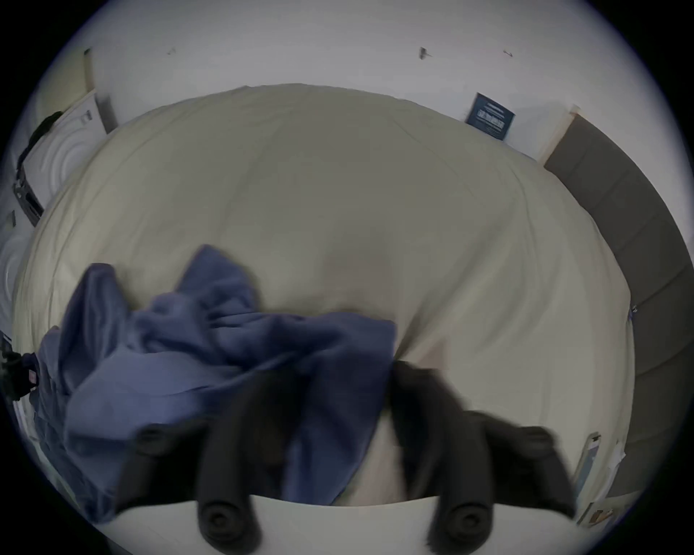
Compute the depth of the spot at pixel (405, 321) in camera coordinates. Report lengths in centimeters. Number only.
11.5
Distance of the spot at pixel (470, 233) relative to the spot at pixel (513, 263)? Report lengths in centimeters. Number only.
5.3
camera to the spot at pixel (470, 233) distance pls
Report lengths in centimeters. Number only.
15.7
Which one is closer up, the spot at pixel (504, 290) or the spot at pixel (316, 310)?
spot at pixel (316, 310)
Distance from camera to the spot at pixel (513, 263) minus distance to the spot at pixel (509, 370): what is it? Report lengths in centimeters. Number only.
4.5
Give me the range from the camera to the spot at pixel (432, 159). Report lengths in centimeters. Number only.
21.7
